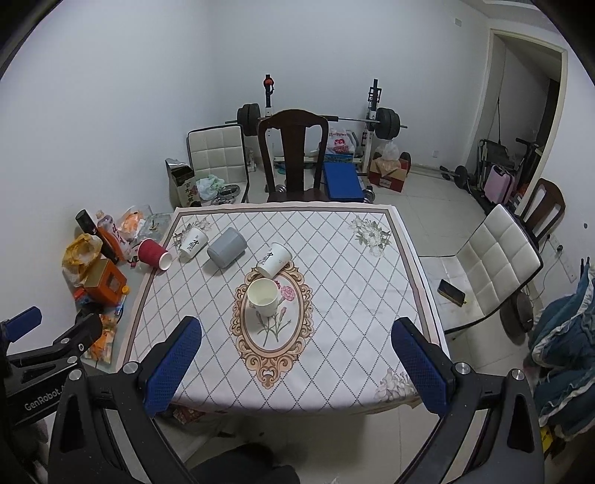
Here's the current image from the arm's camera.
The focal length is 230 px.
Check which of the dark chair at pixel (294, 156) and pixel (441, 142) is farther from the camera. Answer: pixel (441, 142)
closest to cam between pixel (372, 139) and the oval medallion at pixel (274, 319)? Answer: the oval medallion at pixel (274, 319)
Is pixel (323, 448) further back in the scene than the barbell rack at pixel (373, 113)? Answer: no
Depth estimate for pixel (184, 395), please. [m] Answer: 0.43 meters
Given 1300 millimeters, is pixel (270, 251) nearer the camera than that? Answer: yes
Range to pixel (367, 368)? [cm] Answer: 49 centimeters
